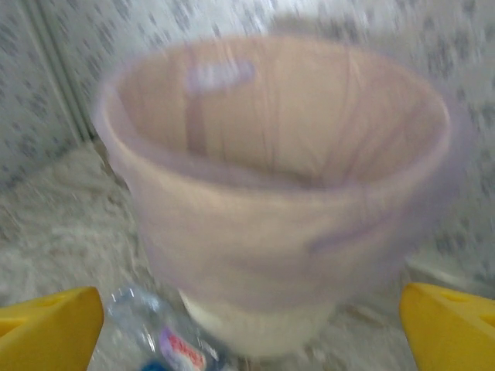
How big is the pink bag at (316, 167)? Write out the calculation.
True size: about 21.3 cm
Edges: (129, 187), (468, 152)
Apparent size = sqrt((468 - 129)^2 + (187 - 152)^2) = 341 px
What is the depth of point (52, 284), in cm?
43.1
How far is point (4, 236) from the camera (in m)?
0.49
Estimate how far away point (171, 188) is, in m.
0.16
